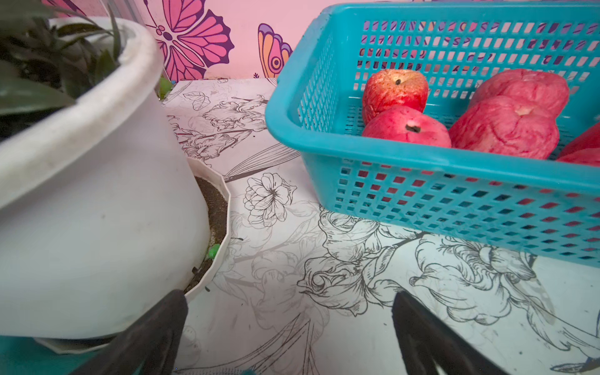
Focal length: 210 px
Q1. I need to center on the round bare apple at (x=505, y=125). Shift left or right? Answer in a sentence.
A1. To bring the tool in line with the round bare apple at (x=505, y=125), nudge it right.

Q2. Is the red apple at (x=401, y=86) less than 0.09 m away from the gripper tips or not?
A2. No.

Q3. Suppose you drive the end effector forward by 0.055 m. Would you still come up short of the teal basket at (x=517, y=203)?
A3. No.

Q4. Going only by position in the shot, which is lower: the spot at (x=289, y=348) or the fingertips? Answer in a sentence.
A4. In the shot, the spot at (x=289, y=348) appears lower than the fingertips.

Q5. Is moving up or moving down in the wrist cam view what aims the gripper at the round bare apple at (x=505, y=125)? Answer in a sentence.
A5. In the wrist camera frame, the gripper points at the round bare apple at (x=505, y=125) by going up.

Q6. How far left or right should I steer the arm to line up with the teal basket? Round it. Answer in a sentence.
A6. Centering the tool tip on the teal basket calls for a sideways translation of 0.13 m to the right.

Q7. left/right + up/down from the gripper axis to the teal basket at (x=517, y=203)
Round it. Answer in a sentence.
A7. Move the gripper 0.13 m to the right and 0.02 m up.

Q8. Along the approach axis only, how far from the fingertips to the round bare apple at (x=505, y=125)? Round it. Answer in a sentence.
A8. Along the gripper's pointing direction, the round bare apple at (x=505, y=125) lies ahead of the fingertips by 0.10 m.

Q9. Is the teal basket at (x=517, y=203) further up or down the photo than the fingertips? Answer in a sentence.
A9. In the photo, the teal basket at (x=517, y=203) appears further up.

